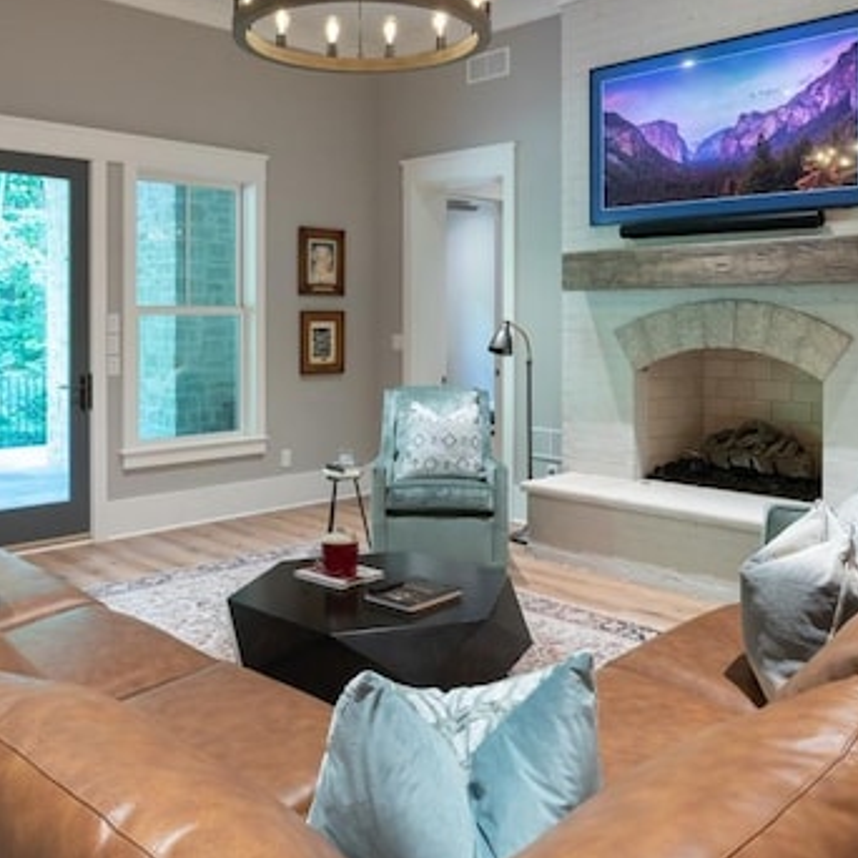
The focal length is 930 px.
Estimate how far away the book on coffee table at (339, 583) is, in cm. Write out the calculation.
Endpoints: (295, 577), (384, 575)
Actual size ~ 30.8 cm
Apparent size = sqrt((384 - 295)**2 + (577 - 575)**2) = 89 px
Distance = focal length * actual size / apparent size = 930 * 30.8 / 89 = 321.8 cm
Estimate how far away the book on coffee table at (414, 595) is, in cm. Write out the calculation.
Endpoints: (376, 604), (459, 588)
Actual size ~ 27.3 cm
Apparent size = sqrt((459 - 376)**2 + (604 - 588)**2) = 85 px
Distance = focal length * actual size / apparent size = 930 * 27.3 / 85 = 298.7 cm
